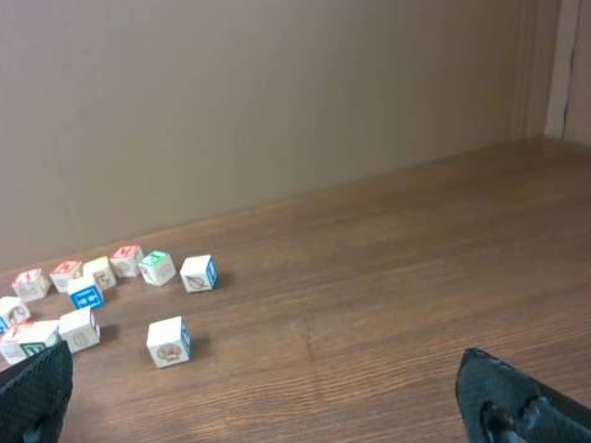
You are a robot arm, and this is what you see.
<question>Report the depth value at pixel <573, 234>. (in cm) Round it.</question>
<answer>43</answer>
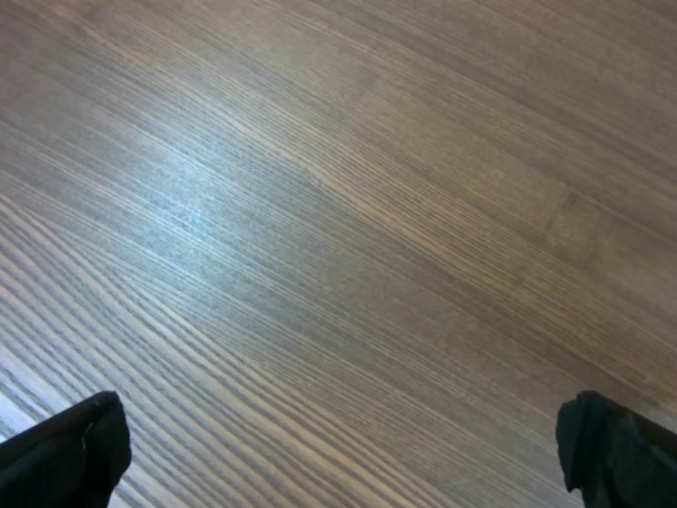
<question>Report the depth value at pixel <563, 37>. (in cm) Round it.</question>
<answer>36</answer>
